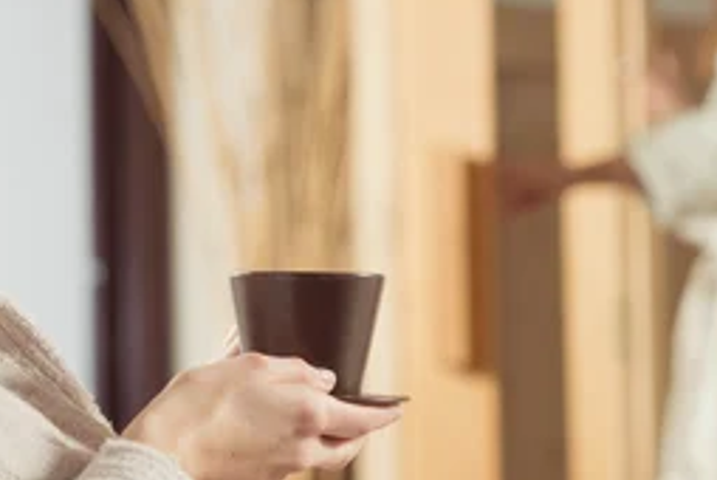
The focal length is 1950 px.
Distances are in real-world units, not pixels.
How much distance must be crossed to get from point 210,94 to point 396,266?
0.65 meters

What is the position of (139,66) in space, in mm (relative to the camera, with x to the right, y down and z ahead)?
(-462, -368, 4122)

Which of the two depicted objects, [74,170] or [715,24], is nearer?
[715,24]

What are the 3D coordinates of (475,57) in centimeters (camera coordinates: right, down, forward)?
(20, -31, 339)

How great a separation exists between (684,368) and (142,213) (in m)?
1.38

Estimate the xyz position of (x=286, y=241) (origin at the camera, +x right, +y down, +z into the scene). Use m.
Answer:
(-0.14, 0.00, 3.78)

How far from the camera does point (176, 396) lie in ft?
3.78

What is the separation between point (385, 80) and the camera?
350 cm

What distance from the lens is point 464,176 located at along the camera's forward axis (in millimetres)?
3325

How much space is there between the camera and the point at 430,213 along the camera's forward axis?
338 cm

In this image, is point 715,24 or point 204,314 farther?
point 204,314

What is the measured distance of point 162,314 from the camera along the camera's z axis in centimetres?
405

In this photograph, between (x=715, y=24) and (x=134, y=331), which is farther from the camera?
(x=134, y=331)

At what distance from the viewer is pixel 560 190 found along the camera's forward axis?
331 centimetres

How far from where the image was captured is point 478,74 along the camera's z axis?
338cm

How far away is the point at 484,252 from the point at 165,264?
1008mm

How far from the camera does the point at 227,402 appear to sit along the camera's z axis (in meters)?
1.13

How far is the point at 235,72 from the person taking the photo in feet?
12.8

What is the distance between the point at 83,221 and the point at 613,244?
52.8 inches

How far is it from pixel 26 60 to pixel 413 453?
4.19 ft

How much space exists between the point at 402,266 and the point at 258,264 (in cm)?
43
